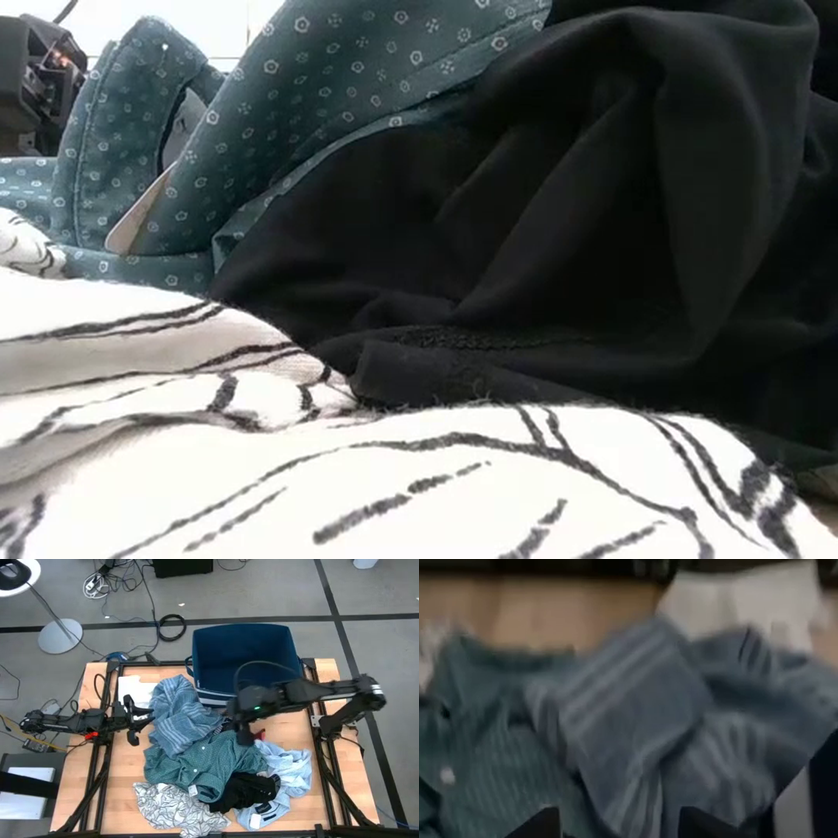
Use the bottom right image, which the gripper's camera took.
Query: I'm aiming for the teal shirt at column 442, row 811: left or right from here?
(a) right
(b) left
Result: (b)
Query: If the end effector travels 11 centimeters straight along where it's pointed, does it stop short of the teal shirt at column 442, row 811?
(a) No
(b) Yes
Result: (b)
